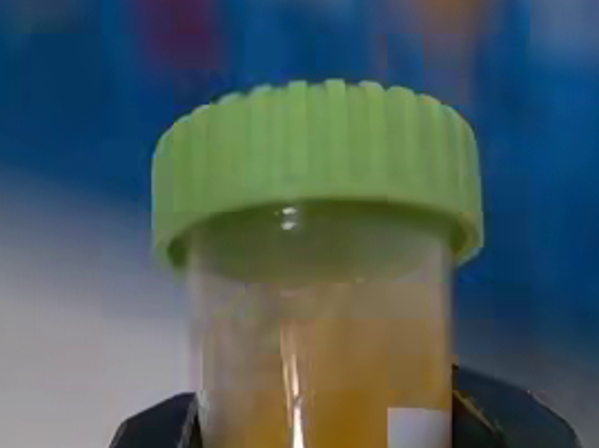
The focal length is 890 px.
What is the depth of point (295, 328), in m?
0.079
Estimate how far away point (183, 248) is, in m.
0.090
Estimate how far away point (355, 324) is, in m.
0.079
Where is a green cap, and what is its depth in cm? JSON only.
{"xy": [337, 141], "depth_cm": 7.7}
